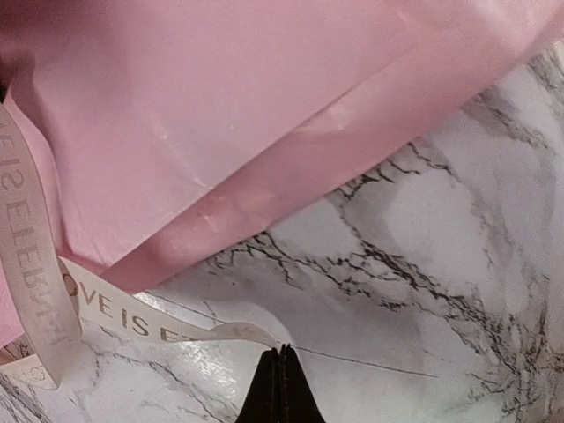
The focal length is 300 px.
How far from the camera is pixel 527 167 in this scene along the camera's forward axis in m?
0.120

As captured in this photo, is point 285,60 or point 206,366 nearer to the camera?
point 285,60

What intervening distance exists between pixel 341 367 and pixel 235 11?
5.71 inches

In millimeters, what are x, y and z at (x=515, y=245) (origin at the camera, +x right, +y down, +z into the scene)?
(123, 18, 121)

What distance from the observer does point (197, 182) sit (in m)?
0.093

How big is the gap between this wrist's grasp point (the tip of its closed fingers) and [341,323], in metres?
0.039

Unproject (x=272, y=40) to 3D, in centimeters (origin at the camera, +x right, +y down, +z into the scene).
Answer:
(-0.1, -5.1, 8.2)

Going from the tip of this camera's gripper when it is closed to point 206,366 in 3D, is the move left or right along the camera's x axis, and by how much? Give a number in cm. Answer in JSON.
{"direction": "left", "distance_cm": 3.2}

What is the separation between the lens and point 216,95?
3.43 inches

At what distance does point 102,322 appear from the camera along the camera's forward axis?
0.102 metres

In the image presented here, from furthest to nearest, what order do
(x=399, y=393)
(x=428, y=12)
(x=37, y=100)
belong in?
(x=399, y=393), (x=37, y=100), (x=428, y=12)

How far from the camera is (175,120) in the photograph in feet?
0.296

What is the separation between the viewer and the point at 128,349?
0.397 feet

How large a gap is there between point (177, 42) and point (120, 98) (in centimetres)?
2.8

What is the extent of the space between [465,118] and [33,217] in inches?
7.42

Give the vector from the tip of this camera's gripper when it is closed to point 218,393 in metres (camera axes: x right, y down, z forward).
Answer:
(-0.027, 0.033, 0.028)

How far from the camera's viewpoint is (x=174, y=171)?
0.093 m

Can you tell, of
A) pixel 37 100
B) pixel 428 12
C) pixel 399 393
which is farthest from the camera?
pixel 399 393

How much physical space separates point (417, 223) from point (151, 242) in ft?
0.350

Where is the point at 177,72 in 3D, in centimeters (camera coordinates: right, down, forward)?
(-3.1, -4.4, 8.7)

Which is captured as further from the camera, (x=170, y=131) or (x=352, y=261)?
(x=352, y=261)

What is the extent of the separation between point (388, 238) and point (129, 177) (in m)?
0.102

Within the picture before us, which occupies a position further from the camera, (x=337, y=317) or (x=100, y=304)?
(x=337, y=317)

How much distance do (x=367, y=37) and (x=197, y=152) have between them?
2.49 inches

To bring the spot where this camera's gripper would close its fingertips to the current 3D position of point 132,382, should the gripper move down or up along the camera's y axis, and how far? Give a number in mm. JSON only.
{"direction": "down", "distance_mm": 33}

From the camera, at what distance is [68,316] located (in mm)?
96

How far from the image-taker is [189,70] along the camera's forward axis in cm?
8.6
